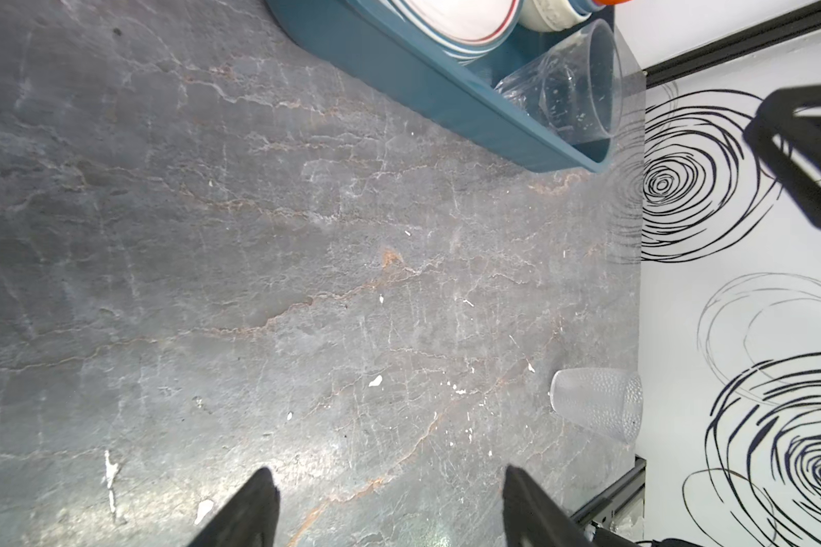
the plastic bin at (x=324, y=6) left/right of gripper ... Left
the plastic bin at (x=324, y=6) vertical alignment error from the gripper's centerline, hand camera ... Up 12 centimeters
L/R offset from the gripper to the frosted tumbler at (x=596, y=397) ... Right 23 centimeters
